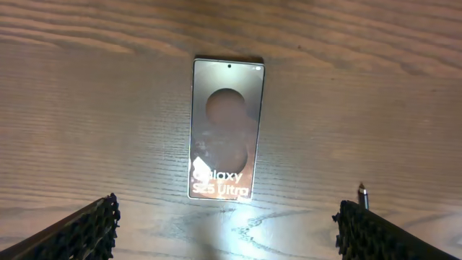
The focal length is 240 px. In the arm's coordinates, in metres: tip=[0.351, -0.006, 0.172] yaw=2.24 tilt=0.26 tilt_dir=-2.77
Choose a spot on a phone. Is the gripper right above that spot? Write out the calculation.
Phone: pixel (228, 80)
Where the gripper would land: (219, 127)
Offset right in the picture: about 0.010 m
Offset up in the picture: about 0.052 m
Picture right, in the arm's axes = (cos(yaw), sin(yaw)) = (cos(2.24), sin(2.24)) = (-0.620, 0.784)
Picture up, in the arm's axes = (-sin(yaw), cos(yaw)) = (-0.784, -0.620)
Move = offset right * picture right + offset up * picture up = 0.010 * (-0.620, 0.784) + 0.052 * (-0.784, -0.620) = (-0.047, -0.024) m
New position = tip + move = (0.351, -0.006) + (-0.047, -0.024) = (0.304, -0.030) m
Length of the move = sqrt((-0.047)^2 + (-0.024)^2) = 0.053 m
Lined up (within 0.02 m)? 0.053 >= 0.02, so no
